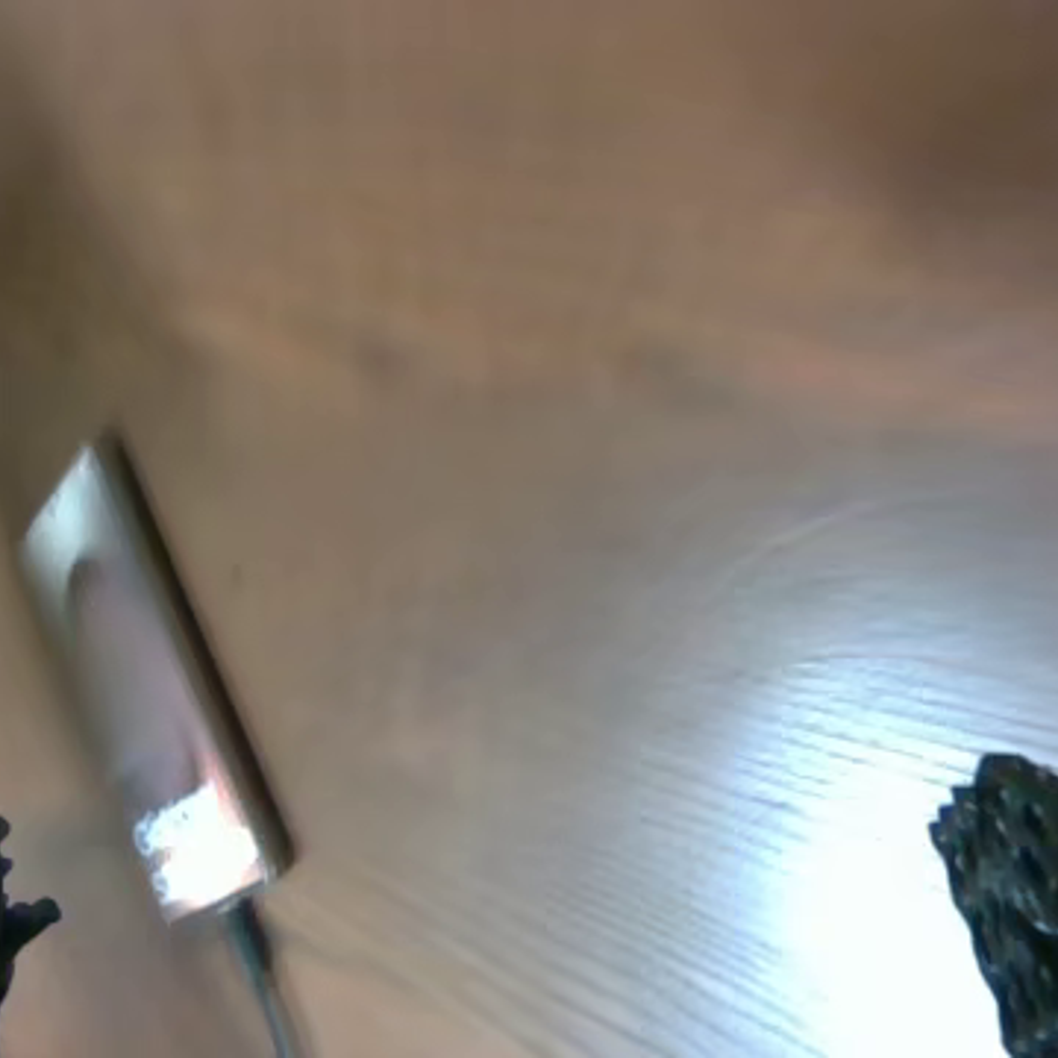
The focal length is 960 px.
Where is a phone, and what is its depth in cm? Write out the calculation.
Pixel: (213, 847)
Edges: (62, 478), (236, 899)
Span in pixels = sqrt((236 - 62)**2 + (899 - 478)**2) = 456 px
Real span ~ 16.2 cm
Distance = focal length * real span / span in pixels = 960 * 16.2 / 456 = 34.1 cm
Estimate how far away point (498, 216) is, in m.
0.23
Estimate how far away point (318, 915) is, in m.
0.30
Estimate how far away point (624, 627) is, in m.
0.22
